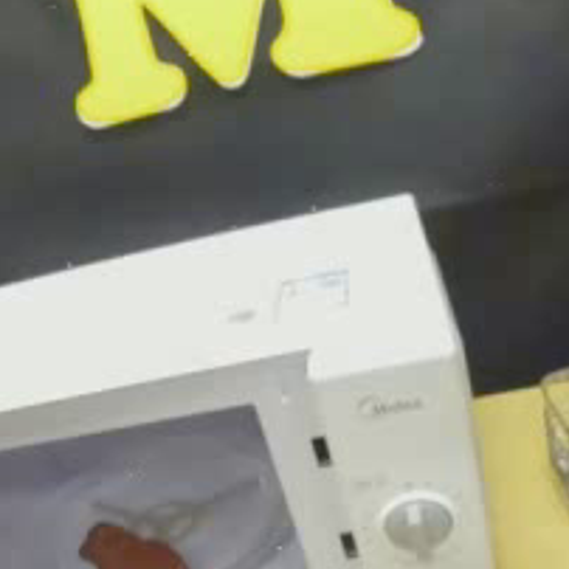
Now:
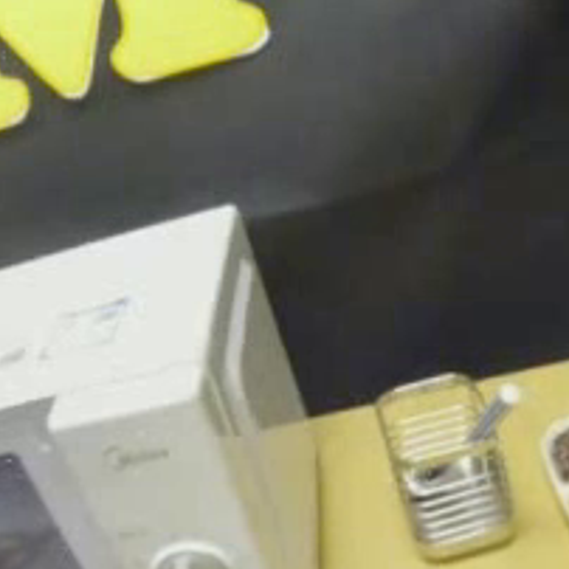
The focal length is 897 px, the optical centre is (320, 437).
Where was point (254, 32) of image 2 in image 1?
[408, 37]
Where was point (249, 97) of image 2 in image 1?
[399, 97]
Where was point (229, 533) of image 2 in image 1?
[460, 484]
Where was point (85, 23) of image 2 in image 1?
[246, 17]
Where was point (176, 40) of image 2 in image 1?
[333, 39]
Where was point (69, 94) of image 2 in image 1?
[226, 83]
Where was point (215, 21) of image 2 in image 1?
[371, 23]
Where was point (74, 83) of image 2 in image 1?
[233, 73]
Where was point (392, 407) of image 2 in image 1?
[554, 388]
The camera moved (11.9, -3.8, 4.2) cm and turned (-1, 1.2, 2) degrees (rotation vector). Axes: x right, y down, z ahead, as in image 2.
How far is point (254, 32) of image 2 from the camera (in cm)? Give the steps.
In image 1: (408, 37)
Lens distortion: too large to triangulate
Estimated depth: about 76.8 cm
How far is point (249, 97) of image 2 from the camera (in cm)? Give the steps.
In image 1: (399, 97)
Lens distortion: too large to triangulate
Estimated depth: about 80.0 cm
